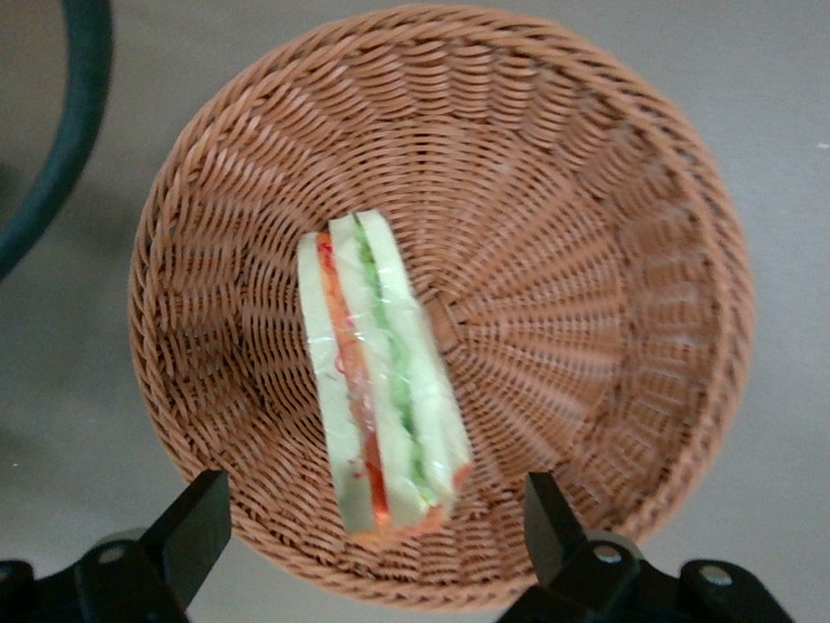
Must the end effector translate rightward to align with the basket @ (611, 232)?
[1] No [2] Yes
2
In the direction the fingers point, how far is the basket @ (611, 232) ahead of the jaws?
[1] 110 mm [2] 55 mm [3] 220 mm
1
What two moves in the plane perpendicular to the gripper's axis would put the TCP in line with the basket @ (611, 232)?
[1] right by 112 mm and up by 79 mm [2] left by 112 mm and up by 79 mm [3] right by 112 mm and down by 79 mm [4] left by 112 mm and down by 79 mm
1
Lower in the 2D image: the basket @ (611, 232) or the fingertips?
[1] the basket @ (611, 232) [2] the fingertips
2
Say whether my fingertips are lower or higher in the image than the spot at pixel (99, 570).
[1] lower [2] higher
2
